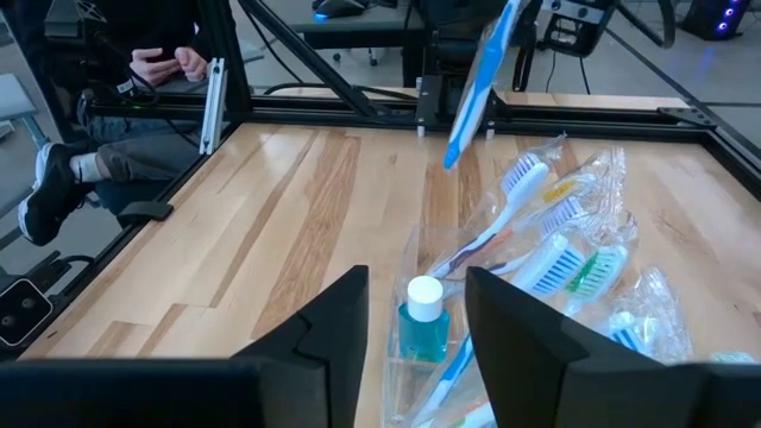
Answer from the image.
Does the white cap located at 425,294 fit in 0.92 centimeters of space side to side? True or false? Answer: false
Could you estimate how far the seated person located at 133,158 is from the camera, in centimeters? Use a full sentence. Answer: The distance between the lens and the seated person located at 133,158 is 104.0 centimeters.
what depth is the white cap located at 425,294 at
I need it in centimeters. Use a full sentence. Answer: Seen from the camera, the white cap located at 425,294 lies at a depth of 24.1 centimeters.
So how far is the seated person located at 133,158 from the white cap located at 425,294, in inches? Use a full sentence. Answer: Measured point to point, the seated person located at 133,158 and the white cap located at 425,294 are 42.5 inches apart.
